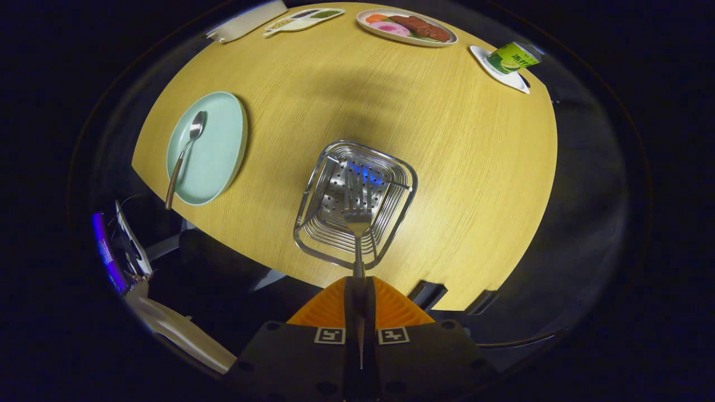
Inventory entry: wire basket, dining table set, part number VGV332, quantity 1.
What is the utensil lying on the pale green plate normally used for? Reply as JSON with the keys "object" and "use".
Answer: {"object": "spoon", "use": "scooping up food to eat or stirring"}
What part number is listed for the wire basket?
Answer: VGV332
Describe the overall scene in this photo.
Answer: A wide-angle view looks down on a pale wooden table with tableware and food on it, surrounded by a dark background. A gripper with orange fingers reaches in from the bottom, holding a fork over a wire basket. Around the table are a pale green plate, a platter of food and a green container on a white dish.
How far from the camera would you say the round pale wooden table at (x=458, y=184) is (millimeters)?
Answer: 235mm
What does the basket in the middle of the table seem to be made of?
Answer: It seems to be made of shiny metal wire.
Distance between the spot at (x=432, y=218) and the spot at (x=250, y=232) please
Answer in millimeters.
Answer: 272mm
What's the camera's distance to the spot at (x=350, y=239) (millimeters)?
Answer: 237mm
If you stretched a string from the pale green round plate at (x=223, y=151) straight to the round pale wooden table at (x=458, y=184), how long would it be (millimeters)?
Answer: 359mm
